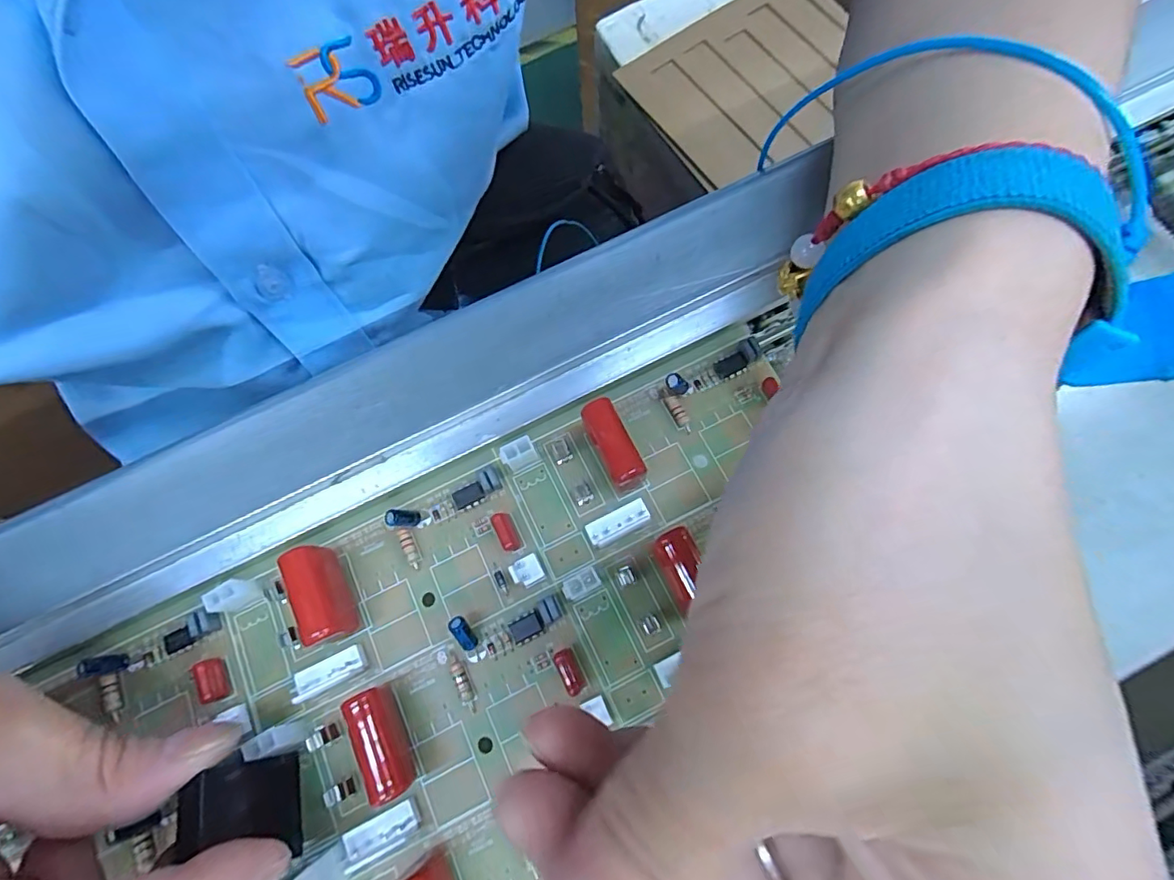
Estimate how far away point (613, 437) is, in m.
0.159
